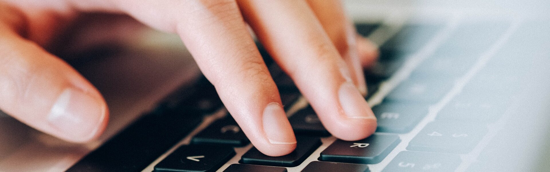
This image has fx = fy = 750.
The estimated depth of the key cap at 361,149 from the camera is 18.1 cm.
